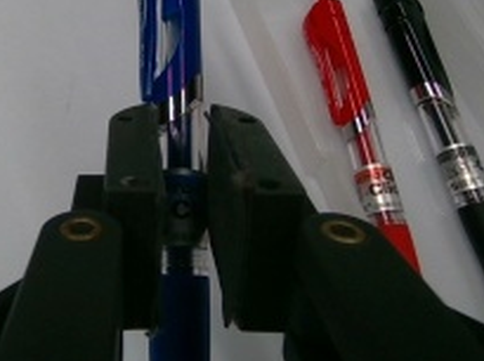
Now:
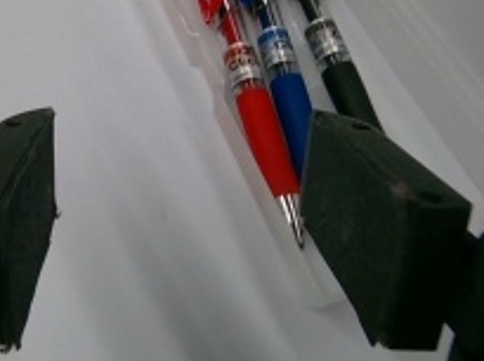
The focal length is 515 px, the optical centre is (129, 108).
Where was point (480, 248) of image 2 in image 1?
on the gripper
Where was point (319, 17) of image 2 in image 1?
[457, 141]
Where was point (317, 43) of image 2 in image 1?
[456, 172]
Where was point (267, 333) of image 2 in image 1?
out of view
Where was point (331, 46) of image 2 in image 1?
[474, 179]
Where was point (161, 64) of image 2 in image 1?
hidden
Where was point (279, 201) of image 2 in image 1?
out of view
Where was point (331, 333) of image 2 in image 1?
out of view
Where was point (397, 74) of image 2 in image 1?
out of view
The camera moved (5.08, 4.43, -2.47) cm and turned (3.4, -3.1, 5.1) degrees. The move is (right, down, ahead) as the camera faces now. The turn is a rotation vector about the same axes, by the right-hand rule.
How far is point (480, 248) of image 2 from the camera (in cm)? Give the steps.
In image 1: it moves with the camera, so can't triangulate
Estimated depth: about 6.7 cm
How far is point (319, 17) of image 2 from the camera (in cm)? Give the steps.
In image 1: (457, 141)
Lens distortion: small
With the camera's turn undone = (457, 141) rotated by (-3.4, 3.1, -5.1) degrees = (502, 142)
Shift in x = 502 - 319 = 183 px
Pixels from centre = 502 - 129 = 373 px
Depth = (focal length * move right - pixels from centre * move ahead) / shift = (515 * 5.08 - 373 * (-2.47)) / 183 = (2616.2 - (-921.31)) / 183 = 3537.51 / 183 = 19.3 cm
